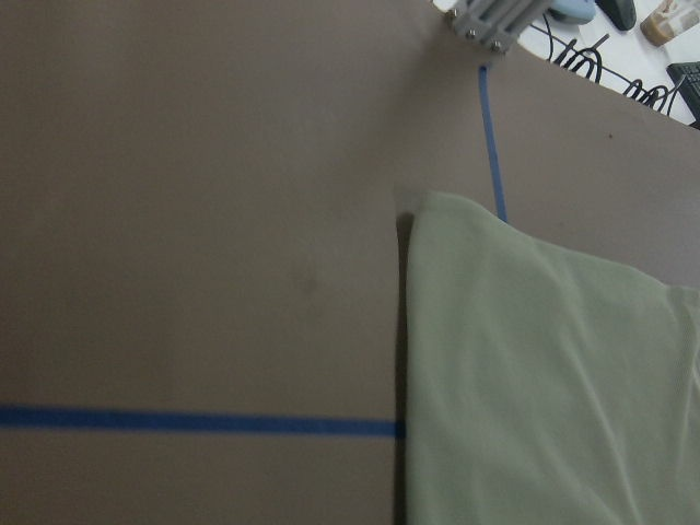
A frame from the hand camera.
Prompt: Find the depth of point (238, 496).
Response: 10.0 inches

Prompt: Is the camera closer to point (294, 214) than to point (324, 488)? True or false?
Response: false

Prompt: Along the viewing direction, how far away is point (301, 151)?
Response: 13.8 inches

